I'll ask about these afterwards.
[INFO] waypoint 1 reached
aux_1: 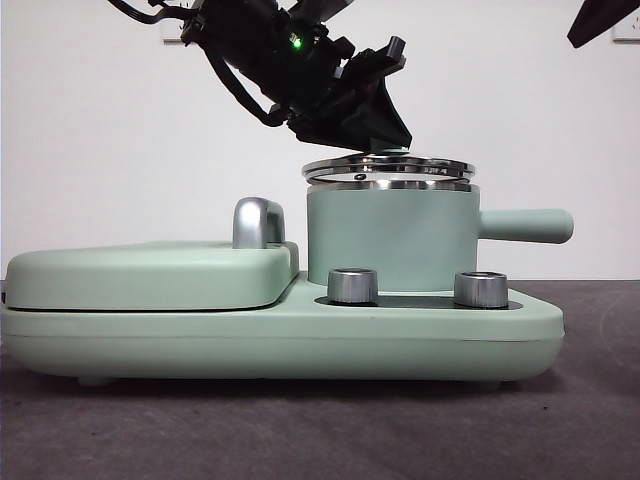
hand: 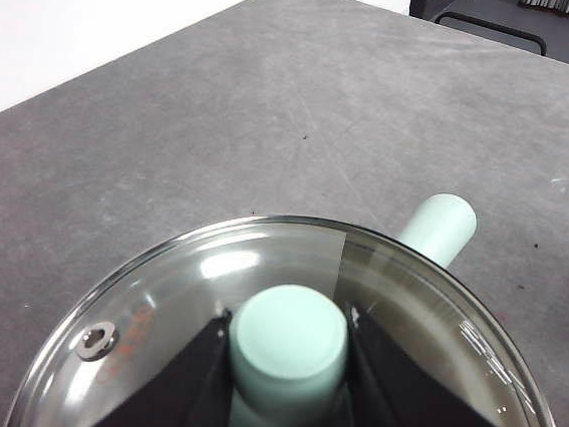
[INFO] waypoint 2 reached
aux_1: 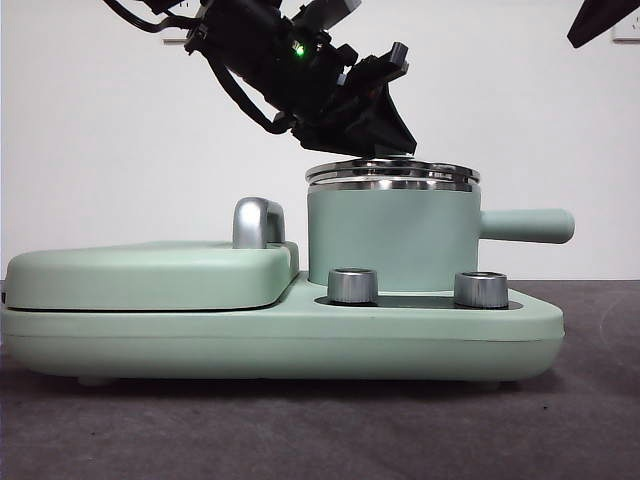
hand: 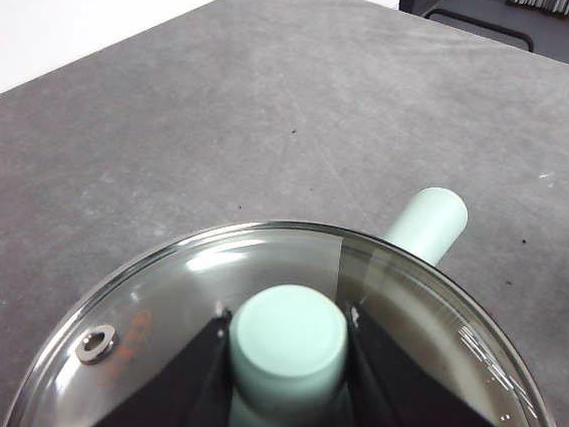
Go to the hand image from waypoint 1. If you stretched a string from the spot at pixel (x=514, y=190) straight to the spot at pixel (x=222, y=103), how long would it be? The actual distance between the spot at pixel (x=514, y=190) and the spot at pixel (x=222, y=103) is close to 321 mm.
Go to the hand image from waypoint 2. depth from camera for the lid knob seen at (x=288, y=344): Judging by eye, the lid knob seen at (x=288, y=344) is 109 mm from the camera.
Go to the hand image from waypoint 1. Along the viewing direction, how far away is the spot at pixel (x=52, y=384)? From where the picture was taken, the spot at pixel (x=52, y=384) is about 146 mm away.
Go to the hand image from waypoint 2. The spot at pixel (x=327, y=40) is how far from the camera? The spot at pixel (x=327, y=40) has a depth from the camera of 620 mm.
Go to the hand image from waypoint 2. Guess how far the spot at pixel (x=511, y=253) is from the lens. Judging by eye, the spot at pixel (x=511, y=253) is 378 mm from the camera.
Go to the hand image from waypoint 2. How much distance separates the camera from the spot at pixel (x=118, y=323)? Relative to the camera, the spot at pixel (x=118, y=323) sits at a depth of 160 mm.
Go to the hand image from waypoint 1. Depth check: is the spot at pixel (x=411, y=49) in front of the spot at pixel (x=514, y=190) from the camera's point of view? No.
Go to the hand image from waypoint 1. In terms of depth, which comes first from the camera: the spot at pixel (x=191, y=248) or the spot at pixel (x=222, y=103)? Of the spot at pixel (x=191, y=248) and the spot at pixel (x=222, y=103), nearest the camera position is the spot at pixel (x=191, y=248).
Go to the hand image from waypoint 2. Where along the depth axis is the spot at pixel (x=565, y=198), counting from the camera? Looking through the camera, the spot at pixel (x=565, y=198) is about 428 mm away.
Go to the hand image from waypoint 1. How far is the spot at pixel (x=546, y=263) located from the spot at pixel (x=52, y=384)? Measured in 3D, the distance from the spot at pixel (x=546, y=263) to the spot at pixel (x=52, y=384) is 370 mm.
